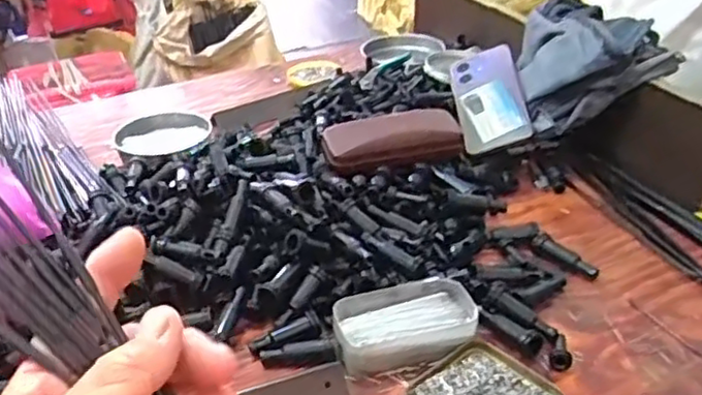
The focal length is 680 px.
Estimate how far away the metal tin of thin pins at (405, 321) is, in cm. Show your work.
Opposite edges: (337, 343), (478, 308)
Actual size parallel to the image plane ≈ 12.9 cm
Size in the image = √((478 - 337)² + (343 - 308)²) = 145 px
Distance = focal length · actual size / size in the image = 680 · 12.9 / 145 = 60.5 cm
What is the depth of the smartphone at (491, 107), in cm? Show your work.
Opposite edges: (478, 51), (505, 147)
Actual size parallel to the image plane ≈ 12.2 cm
Size in the image = √((505 - 478)² + (147 - 51)²) = 100 px
Distance = focal length · actual size / size in the image = 680 · 12.2 / 100 = 83.0 cm
